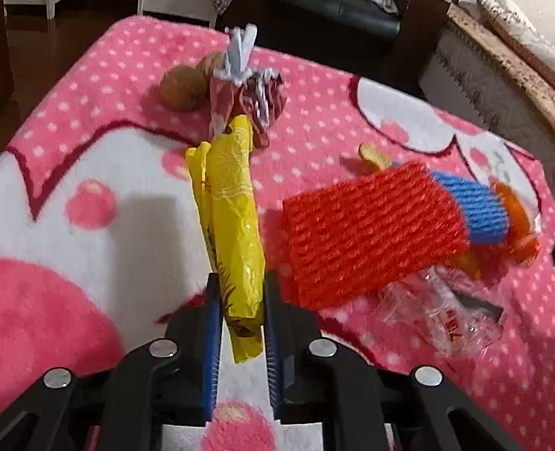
Which sits in front relative to the camera, the crumpled yellow plastic bag near (232, 216) or the point at (145, 50)?
(A) the point at (145, 50)
(B) the crumpled yellow plastic bag near (232, 216)
(B)
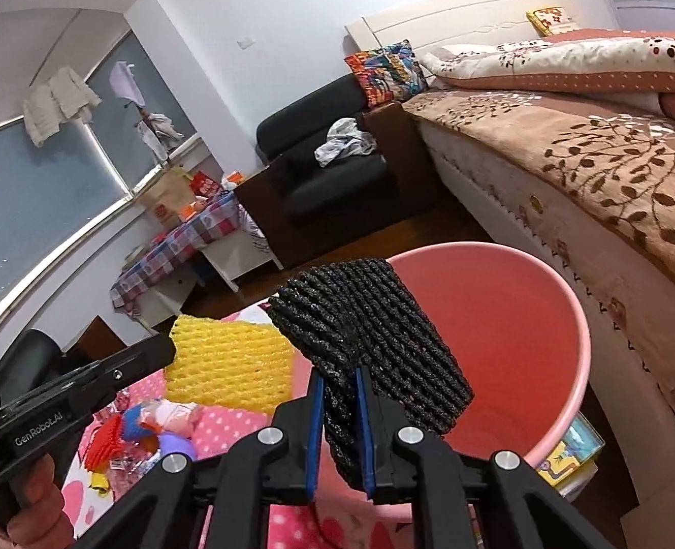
Which sits in front relative to the camera, the point at (177, 67) or the point at (372, 268)?
(A) the point at (177, 67)
(B) the point at (372, 268)
(B)
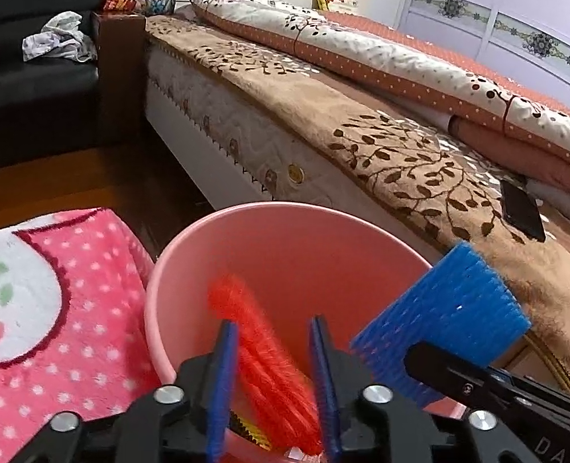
Which sits in front relative to the camera, the black armchair near (32, 74) or the phone near (522, 208)?
(A) the black armchair
(B) the phone
(B)
